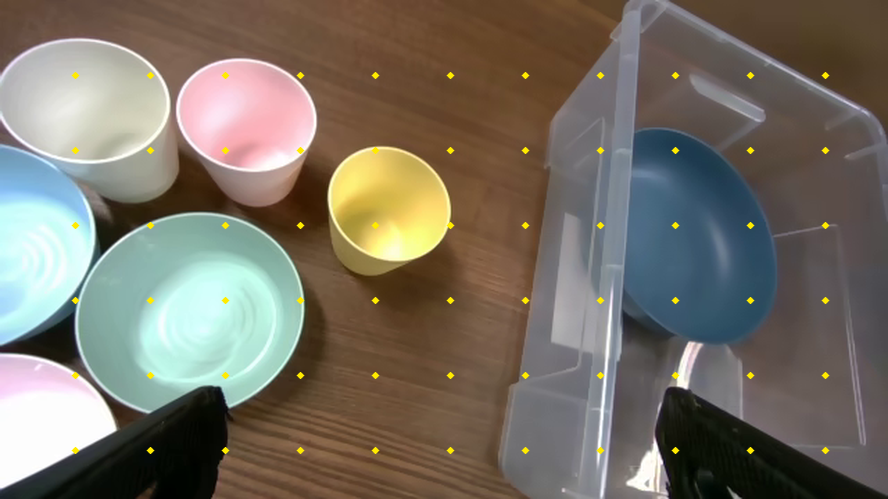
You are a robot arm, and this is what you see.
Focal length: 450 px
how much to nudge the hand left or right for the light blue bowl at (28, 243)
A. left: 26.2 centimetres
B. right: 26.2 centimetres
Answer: A. left: 26.2 centimetres
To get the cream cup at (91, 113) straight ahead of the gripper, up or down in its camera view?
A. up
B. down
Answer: A. up
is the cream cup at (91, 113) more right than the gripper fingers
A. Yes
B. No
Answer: B. No
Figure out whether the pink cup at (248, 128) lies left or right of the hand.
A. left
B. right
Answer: A. left
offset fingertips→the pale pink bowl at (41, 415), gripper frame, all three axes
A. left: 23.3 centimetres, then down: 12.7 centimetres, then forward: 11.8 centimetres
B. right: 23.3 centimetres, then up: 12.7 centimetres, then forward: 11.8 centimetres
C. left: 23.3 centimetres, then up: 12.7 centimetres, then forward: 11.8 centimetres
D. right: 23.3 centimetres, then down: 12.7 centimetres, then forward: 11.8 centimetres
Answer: A. left: 23.3 centimetres, then down: 12.7 centimetres, then forward: 11.8 centimetres
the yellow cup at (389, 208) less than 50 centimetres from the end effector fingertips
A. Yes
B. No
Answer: A. Yes
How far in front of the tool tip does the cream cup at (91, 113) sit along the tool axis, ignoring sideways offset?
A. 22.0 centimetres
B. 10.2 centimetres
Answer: A. 22.0 centimetres
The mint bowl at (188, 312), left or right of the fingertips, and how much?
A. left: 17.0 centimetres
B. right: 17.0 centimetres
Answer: A. left: 17.0 centimetres
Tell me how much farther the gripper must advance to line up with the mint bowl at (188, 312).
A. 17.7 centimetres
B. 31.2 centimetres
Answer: A. 17.7 centimetres
